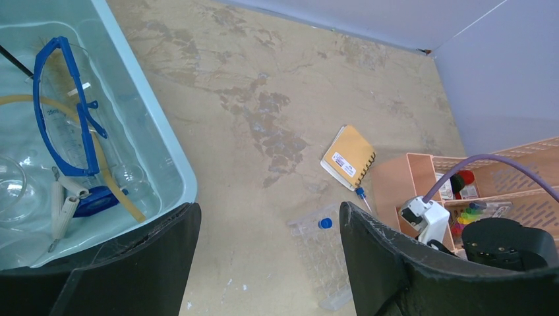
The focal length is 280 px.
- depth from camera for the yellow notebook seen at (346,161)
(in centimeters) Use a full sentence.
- From the lens, the yellow notebook seen at (346,161) is about 50.4 centimeters away.
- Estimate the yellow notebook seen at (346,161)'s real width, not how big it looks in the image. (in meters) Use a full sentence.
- The width across the yellow notebook seen at (346,161) works out to 0.083 meters.
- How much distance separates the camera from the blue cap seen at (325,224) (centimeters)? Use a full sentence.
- From the lens, the blue cap seen at (325,224) is about 45.1 centimeters away.
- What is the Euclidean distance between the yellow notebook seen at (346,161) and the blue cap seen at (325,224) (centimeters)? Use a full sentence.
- The straight-line distance between the yellow notebook seen at (346,161) and the blue cap seen at (325,224) is 12.1 centimeters.
